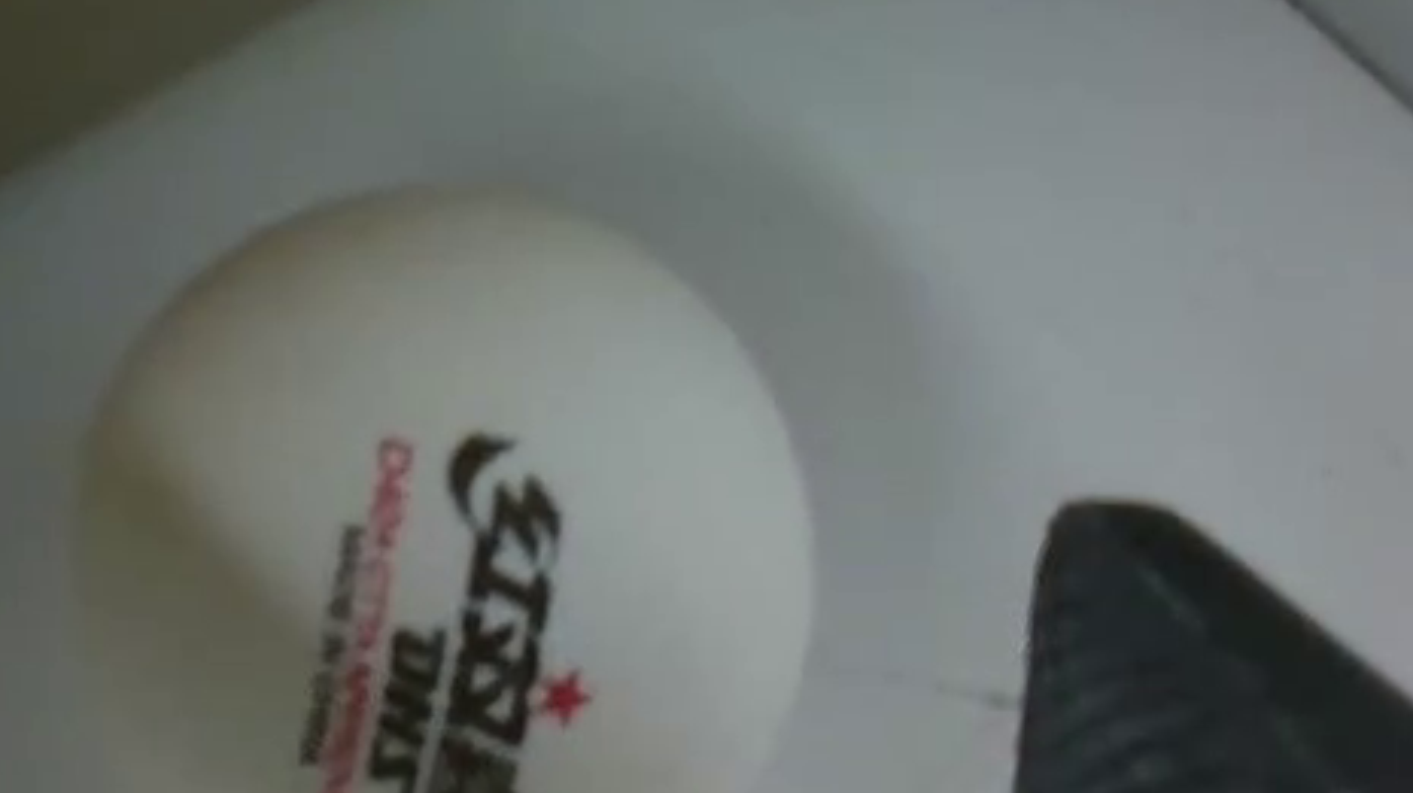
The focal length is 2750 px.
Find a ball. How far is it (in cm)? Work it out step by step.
Position in the image: (445, 539)
Opposite edges: (77, 575), (809, 575)
Span in pixels = 809 - 77 = 732 px
Physical span ≈ 3.7 cm
Distance from the camera = focal length * physical span / span in pixels = 2750 * 3.7 / 732 = 13.9 cm
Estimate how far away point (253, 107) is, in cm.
18.5
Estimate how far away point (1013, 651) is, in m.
0.168
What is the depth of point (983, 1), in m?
0.197
